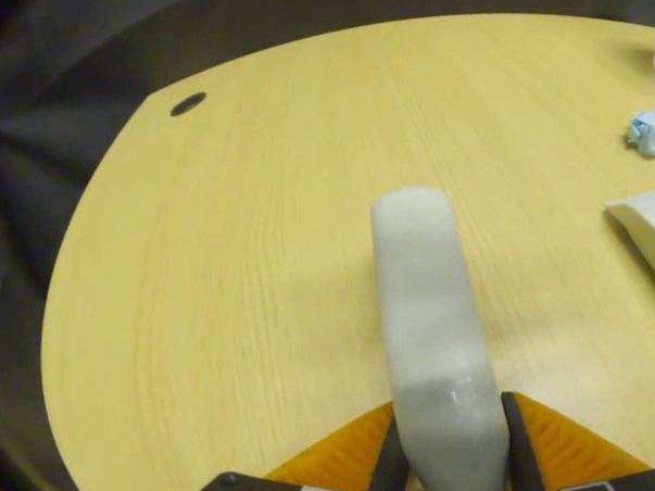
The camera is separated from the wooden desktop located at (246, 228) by 9.6 inches.
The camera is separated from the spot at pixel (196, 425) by 7.0 inches.
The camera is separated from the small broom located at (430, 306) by 4.4 inches.
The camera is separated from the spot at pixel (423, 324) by 4.3 inches.
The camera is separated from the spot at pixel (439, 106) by 10.3 inches.
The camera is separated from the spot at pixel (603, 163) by 7.3 inches.
